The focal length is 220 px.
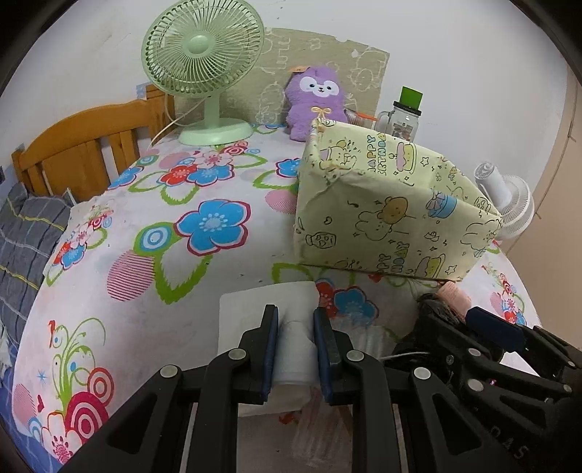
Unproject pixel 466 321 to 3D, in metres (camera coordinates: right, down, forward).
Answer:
(0.129, 0.050, 0.125)

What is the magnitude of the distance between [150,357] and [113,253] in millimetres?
128

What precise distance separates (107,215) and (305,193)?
266 millimetres

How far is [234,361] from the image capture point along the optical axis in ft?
0.24

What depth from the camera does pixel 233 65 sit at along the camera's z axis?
0.27m

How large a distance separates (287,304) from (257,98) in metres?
0.56

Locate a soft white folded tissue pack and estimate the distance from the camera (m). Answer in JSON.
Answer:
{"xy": [296, 358], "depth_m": 0.090}

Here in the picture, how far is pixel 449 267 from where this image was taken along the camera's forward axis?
0.610 ft

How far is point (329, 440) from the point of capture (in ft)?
0.32

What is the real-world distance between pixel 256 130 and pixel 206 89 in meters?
0.20

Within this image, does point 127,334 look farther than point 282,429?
Yes

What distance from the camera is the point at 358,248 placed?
0.581 ft

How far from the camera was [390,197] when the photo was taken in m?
0.14

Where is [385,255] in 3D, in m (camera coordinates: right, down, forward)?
(0.079, 0.001, 0.181)

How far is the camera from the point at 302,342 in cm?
9.8

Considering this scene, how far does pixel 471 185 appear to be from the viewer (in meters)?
0.19

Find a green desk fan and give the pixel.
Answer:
[202,65]

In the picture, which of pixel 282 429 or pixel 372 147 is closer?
pixel 282 429

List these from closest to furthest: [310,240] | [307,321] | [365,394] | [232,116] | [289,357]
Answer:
[365,394] → [289,357] → [307,321] → [310,240] → [232,116]

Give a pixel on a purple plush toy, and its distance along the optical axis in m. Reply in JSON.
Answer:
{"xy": [315, 98], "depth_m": 0.396}

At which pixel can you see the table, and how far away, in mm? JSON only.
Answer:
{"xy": [153, 262], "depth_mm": 182}
